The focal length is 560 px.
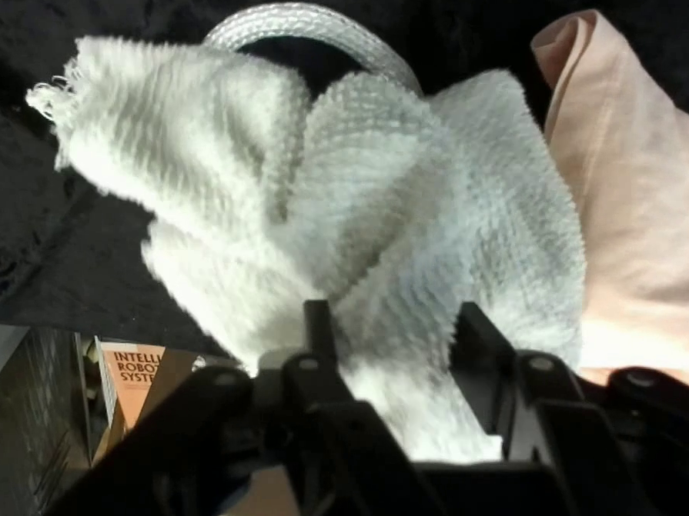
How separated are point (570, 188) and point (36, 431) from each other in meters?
1.505

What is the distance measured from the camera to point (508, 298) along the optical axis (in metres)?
0.170

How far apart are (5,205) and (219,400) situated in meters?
0.287

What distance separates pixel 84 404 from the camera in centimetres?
171.9

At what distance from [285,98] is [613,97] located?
13.8 cm

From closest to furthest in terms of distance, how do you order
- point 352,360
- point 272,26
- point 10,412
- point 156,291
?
1. point 352,360
2. point 272,26
3. point 156,291
4. point 10,412

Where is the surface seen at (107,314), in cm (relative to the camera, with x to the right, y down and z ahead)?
(-16.7, 4.0, 38.3)

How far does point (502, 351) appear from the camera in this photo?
0.140 metres

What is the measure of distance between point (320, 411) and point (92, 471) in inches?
1.54

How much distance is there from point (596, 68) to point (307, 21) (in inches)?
4.64

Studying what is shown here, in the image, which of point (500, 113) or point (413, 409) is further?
point (500, 113)

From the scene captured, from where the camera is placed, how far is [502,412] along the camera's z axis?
13.8cm

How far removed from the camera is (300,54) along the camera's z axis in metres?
0.262

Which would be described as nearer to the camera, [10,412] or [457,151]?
[457,151]

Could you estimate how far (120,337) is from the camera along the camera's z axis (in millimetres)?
399

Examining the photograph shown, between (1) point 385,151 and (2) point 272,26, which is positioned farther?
(2) point 272,26

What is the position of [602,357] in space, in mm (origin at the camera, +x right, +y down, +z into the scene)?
(112, 44, 259)

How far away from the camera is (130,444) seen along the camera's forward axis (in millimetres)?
95

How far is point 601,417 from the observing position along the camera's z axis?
10.5cm

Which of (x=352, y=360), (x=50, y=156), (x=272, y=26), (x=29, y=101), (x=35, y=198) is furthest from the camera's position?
(x=35, y=198)

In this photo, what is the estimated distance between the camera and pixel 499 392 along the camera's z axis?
13.8 centimetres

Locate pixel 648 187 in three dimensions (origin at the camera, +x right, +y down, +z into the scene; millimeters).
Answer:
(120, -28, 238)
